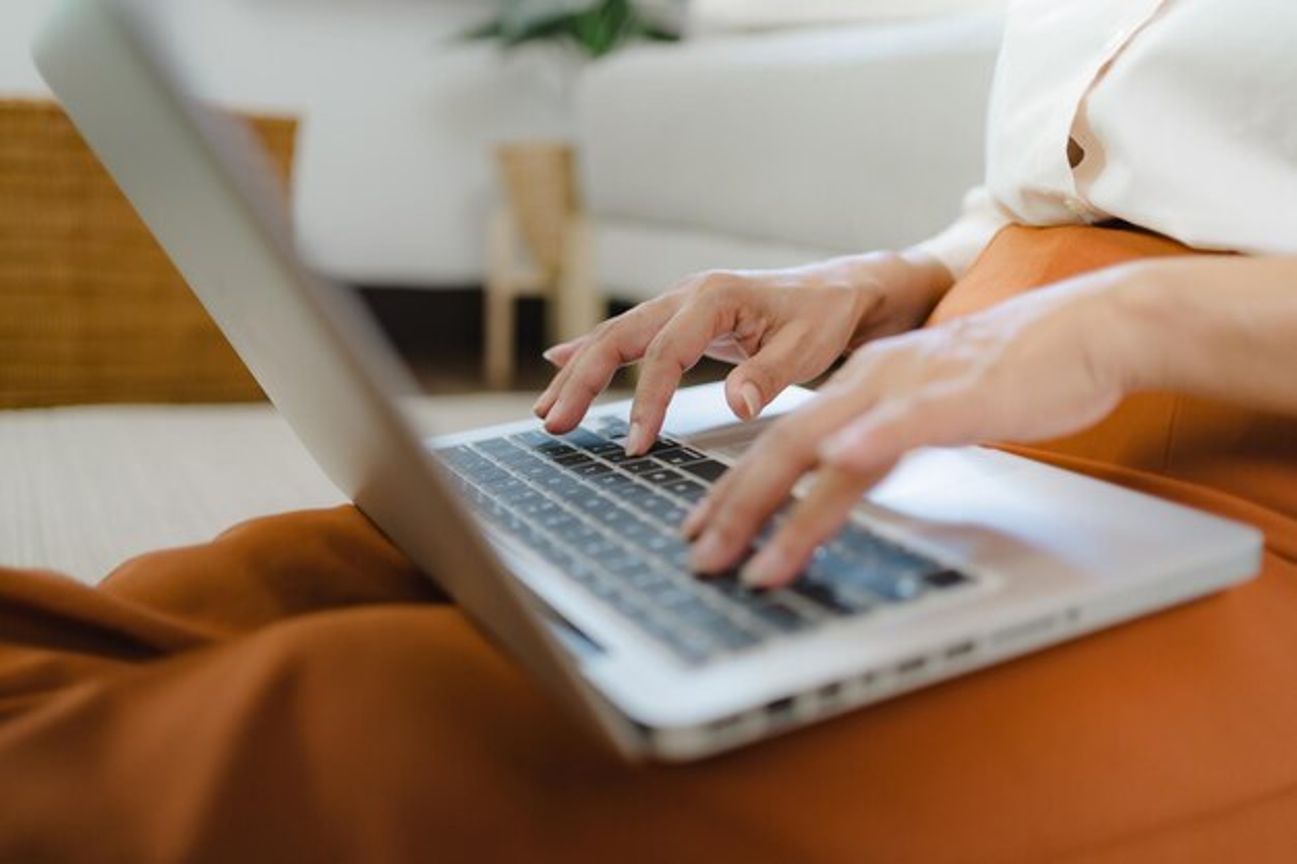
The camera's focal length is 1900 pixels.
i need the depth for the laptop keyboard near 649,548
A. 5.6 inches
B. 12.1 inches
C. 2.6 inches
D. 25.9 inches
D. 25.9 inches
